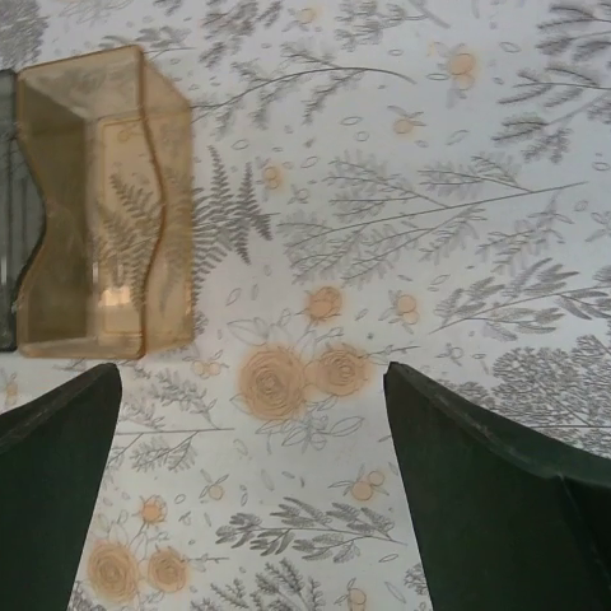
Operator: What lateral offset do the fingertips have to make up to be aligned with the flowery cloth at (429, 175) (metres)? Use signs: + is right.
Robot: +0.094
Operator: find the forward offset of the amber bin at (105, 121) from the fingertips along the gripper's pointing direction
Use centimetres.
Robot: 22.8
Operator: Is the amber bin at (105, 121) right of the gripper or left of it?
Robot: left
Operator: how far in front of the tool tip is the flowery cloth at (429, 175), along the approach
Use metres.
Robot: 0.148
